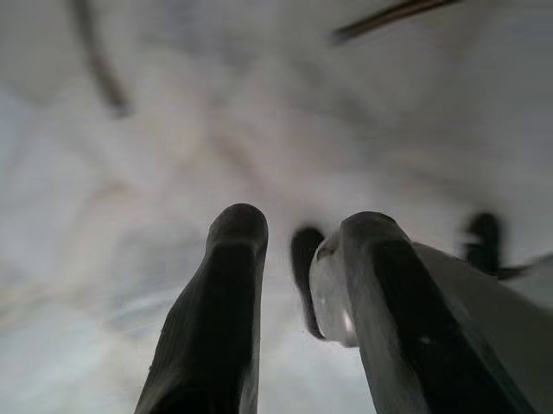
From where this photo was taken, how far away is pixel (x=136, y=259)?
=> 61 cm.
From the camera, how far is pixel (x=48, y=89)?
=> 69 cm.
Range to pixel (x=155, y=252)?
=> 61 cm.
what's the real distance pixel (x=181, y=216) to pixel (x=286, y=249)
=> 19 cm.
